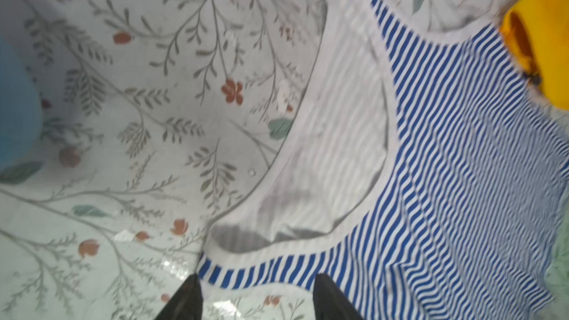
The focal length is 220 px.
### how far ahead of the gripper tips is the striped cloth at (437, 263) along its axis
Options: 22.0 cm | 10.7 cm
10.7 cm

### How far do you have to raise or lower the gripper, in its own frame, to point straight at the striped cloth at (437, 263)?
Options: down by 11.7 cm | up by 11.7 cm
down by 11.7 cm

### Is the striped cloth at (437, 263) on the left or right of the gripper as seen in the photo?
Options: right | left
right

